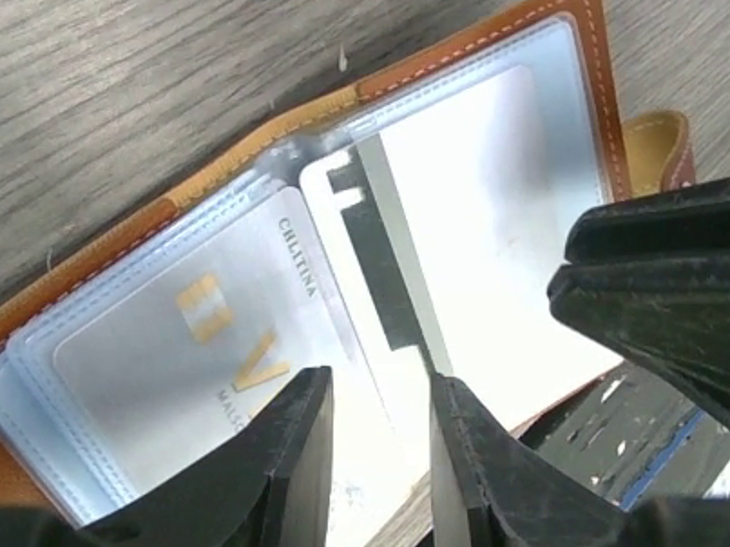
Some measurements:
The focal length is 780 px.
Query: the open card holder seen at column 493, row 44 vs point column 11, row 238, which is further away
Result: the open card holder seen at column 493, row 44
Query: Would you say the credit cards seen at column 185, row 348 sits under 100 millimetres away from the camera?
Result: no
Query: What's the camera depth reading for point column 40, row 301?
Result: about 126 millimetres
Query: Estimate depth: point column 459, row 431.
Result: about 108 millimetres
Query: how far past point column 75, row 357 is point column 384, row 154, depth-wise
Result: about 26 millimetres
